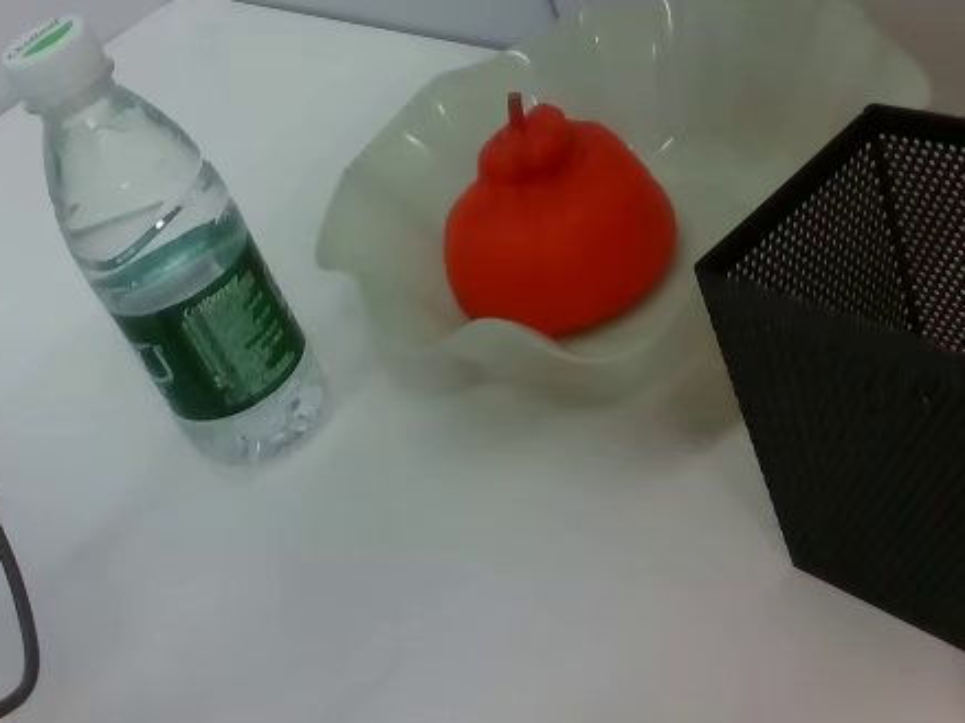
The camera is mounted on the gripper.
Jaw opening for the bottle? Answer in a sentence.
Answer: I'd say 5.6 cm.
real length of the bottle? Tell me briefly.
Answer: Around 17.6 cm, longest side.
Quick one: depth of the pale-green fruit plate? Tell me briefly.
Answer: Estimated at 47.8 cm.
